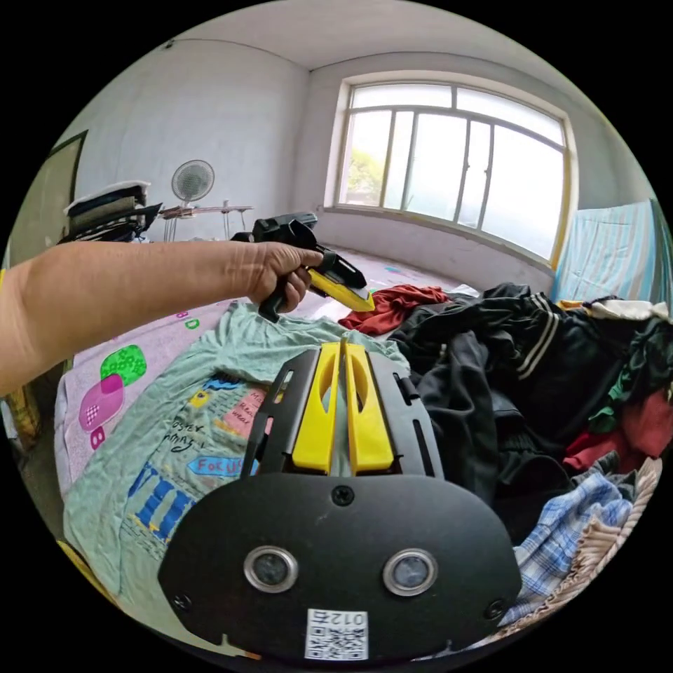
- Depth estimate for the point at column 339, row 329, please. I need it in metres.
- 0.720 m
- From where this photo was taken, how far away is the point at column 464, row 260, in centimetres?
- 214.9 cm
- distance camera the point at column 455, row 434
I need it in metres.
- 0.302 m
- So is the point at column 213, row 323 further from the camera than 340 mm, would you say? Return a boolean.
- true
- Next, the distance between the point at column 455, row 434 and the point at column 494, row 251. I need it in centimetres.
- 274.8 cm
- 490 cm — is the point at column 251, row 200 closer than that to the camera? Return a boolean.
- true
